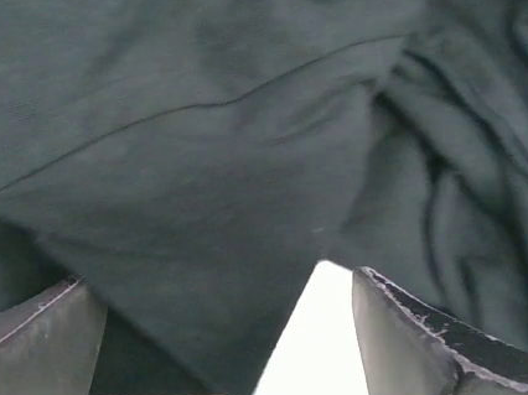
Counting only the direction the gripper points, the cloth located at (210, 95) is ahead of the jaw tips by 0.032 m.
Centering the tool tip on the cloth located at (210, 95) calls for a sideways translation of 0.004 m left.
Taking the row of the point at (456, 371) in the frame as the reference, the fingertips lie above it.
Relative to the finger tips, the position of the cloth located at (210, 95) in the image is higher.
